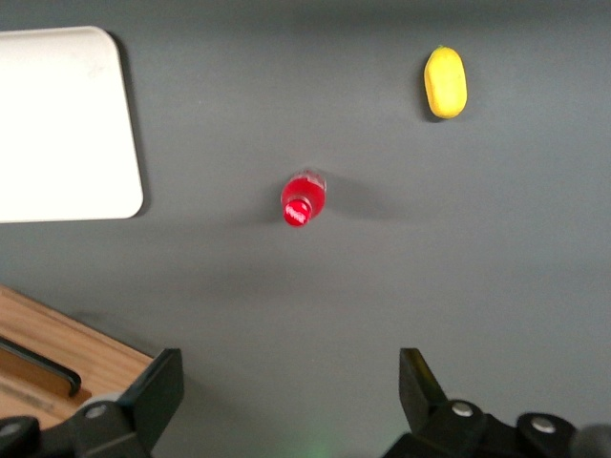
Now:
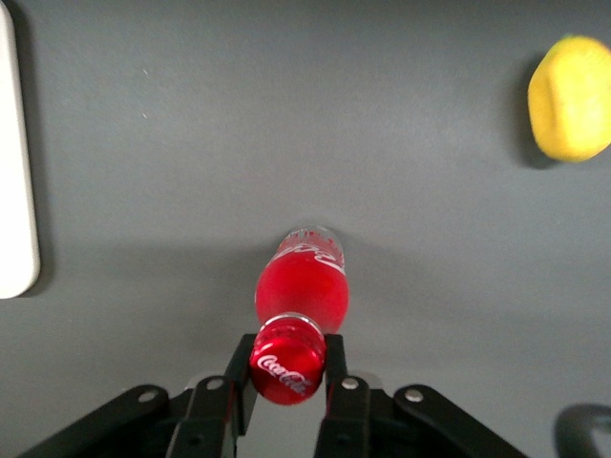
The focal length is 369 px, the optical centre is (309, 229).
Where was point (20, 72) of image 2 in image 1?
[124, 81]
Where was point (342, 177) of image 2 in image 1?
[319, 134]
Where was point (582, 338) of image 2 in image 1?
[465, 221]
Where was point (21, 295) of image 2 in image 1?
[133, 216]
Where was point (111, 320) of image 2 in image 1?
[188, 228]
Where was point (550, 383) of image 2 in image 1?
[448, 249]
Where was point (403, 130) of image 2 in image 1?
[353, 103]
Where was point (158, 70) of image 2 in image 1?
[207, 74]
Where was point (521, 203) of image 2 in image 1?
[425, 143]
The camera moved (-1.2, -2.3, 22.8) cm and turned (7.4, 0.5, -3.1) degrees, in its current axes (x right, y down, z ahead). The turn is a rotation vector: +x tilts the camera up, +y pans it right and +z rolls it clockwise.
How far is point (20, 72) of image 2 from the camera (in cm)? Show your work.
Same point in image 1: (124, 81)
Lens distortion: small
Without the rotation = (124, 81) rotated by (-7.4, -0.5, 3.1) degrees = (135, 124)
Shift in x = 135 - 20 = 115 px
Pixels from centre = 135 - 309 = -174 px
Depth = (focal length * move right - pixels from centre * move ahead) / shift = (369 * (-1.2) - (-174) * 22.8) / 115 = (-442.8 - (-3967.2)) / 115 = 3524.4 / 115 = 30.6 cm
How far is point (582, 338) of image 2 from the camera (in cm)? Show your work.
Same point in image 1: (465, 221)
Lens distortion: small
Without the rotation = (465, 221) rotated by (-7.4, -0.5, 3.1) degrees = (461, 277)
Shift in x = 461 - 582 = -121 px
Pixels from centre = 461 - 309 = 152 px
Depth = (focal length * move right - pixels from centre * move ahead) / shift = (369 * (-1.2) - 152 * 22.8) / (-121) = (-442.8 - 3465.6) / (-121) = -3908.4 / (-121) = 32.3 cm
